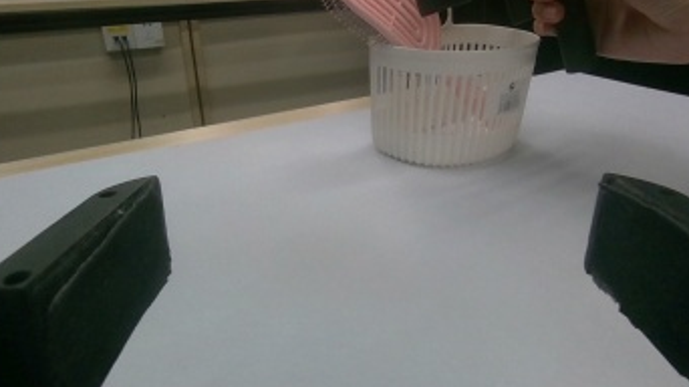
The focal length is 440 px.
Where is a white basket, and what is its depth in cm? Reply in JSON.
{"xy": [450, 93], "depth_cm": 34.9}
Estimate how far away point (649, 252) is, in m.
0.074
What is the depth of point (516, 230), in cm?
29.6
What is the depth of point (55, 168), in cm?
38.7
